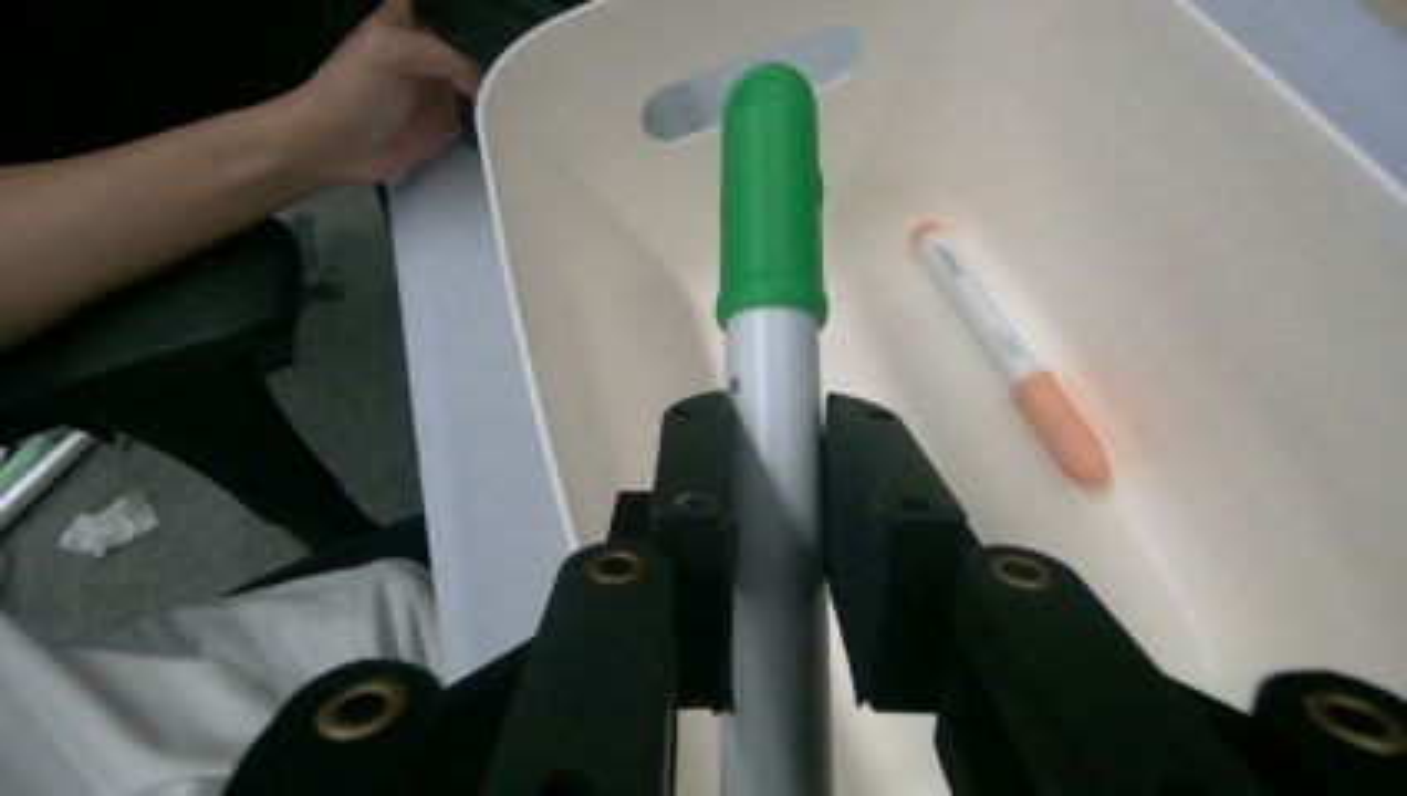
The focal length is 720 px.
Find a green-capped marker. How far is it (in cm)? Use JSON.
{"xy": [771, 250], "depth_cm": 11.7}
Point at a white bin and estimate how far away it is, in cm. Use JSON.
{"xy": [1262, 250], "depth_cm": 19.0}
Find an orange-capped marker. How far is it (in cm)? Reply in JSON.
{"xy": [1007, 349], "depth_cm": 28.4}
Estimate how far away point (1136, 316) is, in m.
0.247
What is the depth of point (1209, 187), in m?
0.200
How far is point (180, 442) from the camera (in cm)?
43.7
